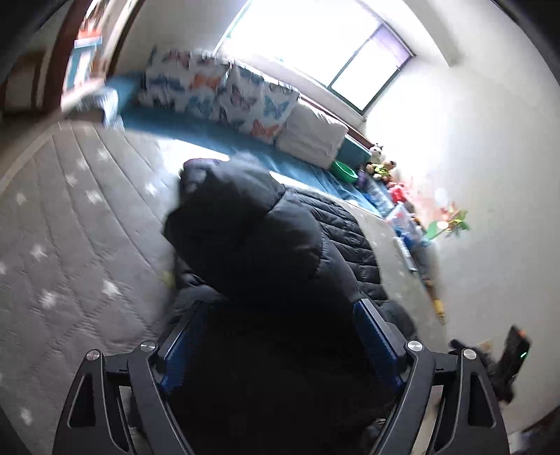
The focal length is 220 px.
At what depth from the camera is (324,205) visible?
632 mm

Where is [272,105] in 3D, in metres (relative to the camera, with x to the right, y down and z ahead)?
(-0.083, -1.343, 1.737)

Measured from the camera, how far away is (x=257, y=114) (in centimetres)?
175.1

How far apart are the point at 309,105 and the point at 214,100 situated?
1.024 meters

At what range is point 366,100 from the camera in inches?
114.34

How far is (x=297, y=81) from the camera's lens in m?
2.372

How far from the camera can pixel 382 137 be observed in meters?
2.725

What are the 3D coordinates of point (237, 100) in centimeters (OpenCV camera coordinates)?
(-40.2, -132.3, 160.6)

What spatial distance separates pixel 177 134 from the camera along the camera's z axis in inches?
49.73

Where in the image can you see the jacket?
[261,245]

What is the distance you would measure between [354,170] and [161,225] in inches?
108.77

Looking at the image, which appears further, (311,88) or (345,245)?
(311,88)

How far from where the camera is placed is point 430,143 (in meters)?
1.986

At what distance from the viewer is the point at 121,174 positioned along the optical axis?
31.4cm

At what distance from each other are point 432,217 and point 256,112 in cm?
214.3

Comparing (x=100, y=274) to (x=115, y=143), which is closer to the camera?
(x=100, y=274)

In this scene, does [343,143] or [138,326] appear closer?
[138,326]

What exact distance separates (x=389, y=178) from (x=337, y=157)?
2.414 feet
